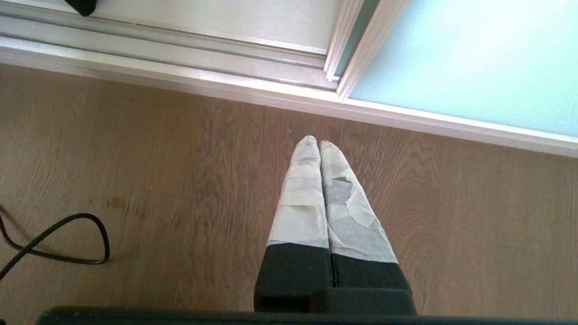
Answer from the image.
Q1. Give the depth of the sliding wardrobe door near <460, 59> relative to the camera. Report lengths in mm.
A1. 370 mm

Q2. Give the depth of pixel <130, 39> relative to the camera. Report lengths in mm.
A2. 562 mm

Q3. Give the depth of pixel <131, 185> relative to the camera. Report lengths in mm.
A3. 600 mm

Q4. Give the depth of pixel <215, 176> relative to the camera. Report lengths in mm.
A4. 610 mm

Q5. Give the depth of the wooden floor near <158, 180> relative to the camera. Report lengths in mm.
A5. 604 mm

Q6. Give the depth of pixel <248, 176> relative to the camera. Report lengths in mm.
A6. 614 mm

